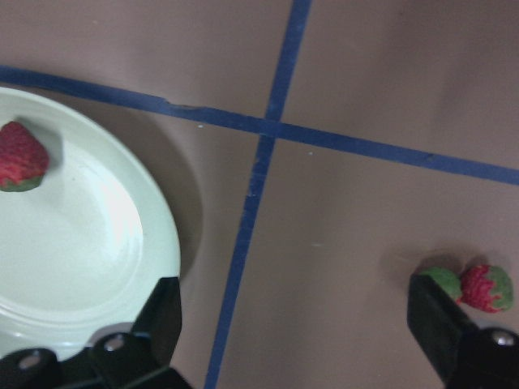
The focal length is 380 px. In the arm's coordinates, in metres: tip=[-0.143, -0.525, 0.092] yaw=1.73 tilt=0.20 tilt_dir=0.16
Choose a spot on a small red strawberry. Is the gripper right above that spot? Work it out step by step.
Small red strawberry: pixel (24, 158)
Spot straight below the gripper: (286, 196)
Gap right in the image ≈ -0.144 m
Gap up in the image ≈ 0.036 m
Image right, in the arm's axes = (cos(yaw), sin(yaw)) = (cos(1.73), sin(1.73)) = (-0.159, 0.987)
Image up, in the arm's axes = (-sin(yaw), cos(yaw)) = (-0.987, -0.159)
Move = gap right × image right + gap up × image up = -0.144 × (-0.159, 0.987) + 0.036 × (-0.987, -0.159) = (-0.013, -0.148) m
New position = tip + move = (-0.143, -0.525) + (-0.013, -0.148) = (-0.156, -0.673) m
Length of the move = √((-0.013)² + (-0.148)²) = 0.149 m
Lined up (within 0.02 m)? 0.149 ≥ 0.02, so no
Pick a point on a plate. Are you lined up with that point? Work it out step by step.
Plate: pixel (89, 239)
Spot straight below the gripper: (286, 196)
Gap right in the image ≈ -0.129 m
Gap up in the image ≈ -0.026 m
Image right, in the arm's axes = (cos(yaw), sin(yaw)) = (cos(1.73), sin(1.73)) = (-0.159, 0.987)
Image up, in the arm's axes = (-sin(yaw), cos(yaw)) = (-0.987, -0.159)
Move = gap right × image right + gap up × image up = -0.129 × (-0.159, 0.987) + (-0.026) × (-0.987, -0.159) = (0.046, -0.123) m
New position = tip + move = (-0.143, -0.525) + (0.046, -0.123) = (-0.097, -0.648) m
Length of the move = √(0.046² + (-0.123)²) = 0.131 m
Lined up (within 0.02 m)? 0.131 ≥ 0.02, so no
